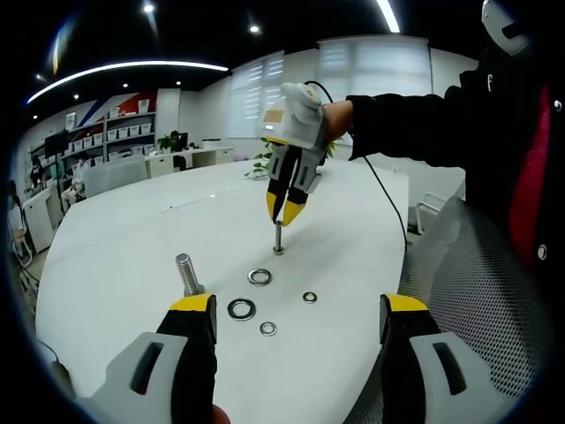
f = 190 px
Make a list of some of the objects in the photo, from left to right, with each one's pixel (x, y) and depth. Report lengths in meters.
1. silver metal washer: [267, 329]; 0.184 m
2. silver metal washer: [309, 297]; 0.235 m

